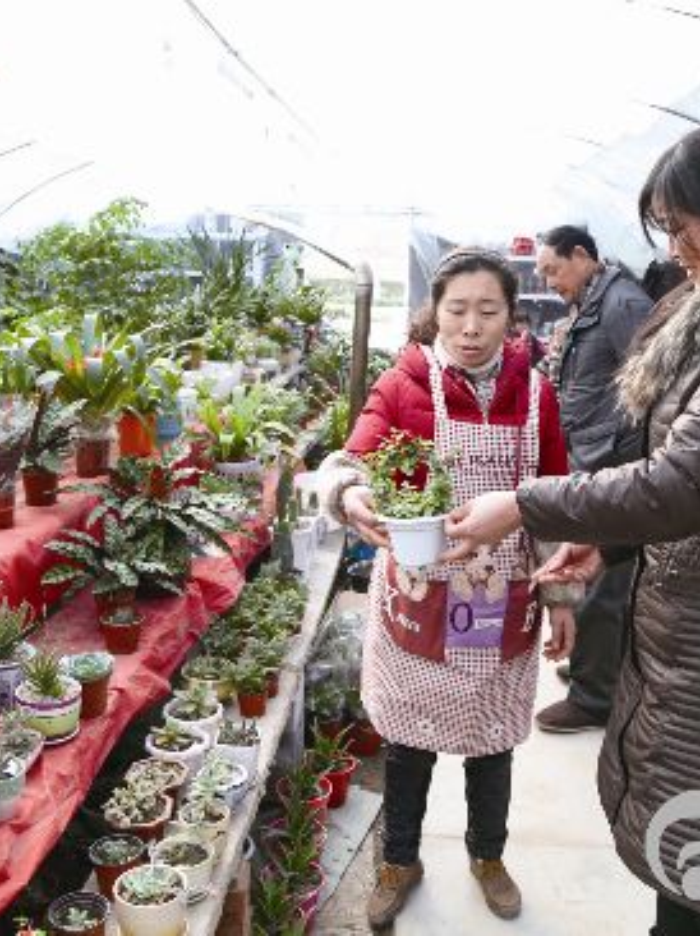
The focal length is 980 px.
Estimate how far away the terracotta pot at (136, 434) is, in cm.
318.6
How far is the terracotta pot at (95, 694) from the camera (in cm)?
215.2
